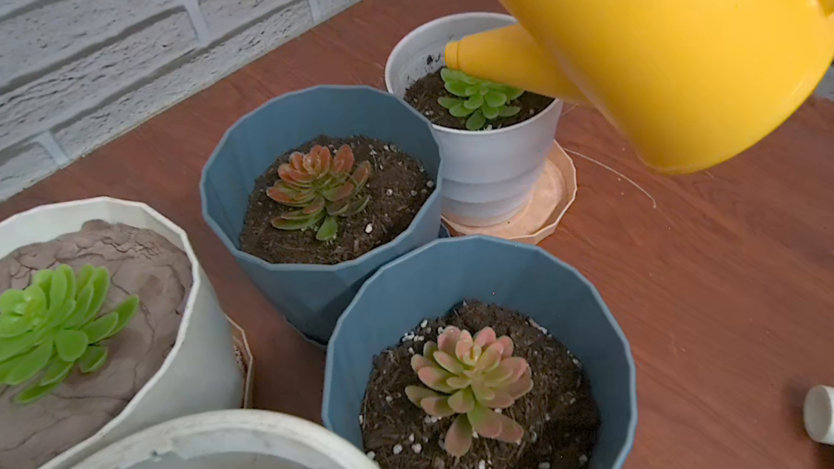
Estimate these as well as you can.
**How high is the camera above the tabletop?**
33.2cm

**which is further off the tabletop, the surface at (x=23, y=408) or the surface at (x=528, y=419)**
the surface at (x=23, y=408)

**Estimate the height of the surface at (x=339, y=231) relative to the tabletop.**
9.0cm

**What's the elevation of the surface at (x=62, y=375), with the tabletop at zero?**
11.3cm

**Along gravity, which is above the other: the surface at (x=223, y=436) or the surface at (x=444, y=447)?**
the surface at (x=223, y=436)

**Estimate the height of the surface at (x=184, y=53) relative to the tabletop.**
2.2cm

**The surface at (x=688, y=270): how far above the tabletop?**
0.0cm

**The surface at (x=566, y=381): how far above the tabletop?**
8.1cm

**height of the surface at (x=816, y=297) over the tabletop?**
0.0cm

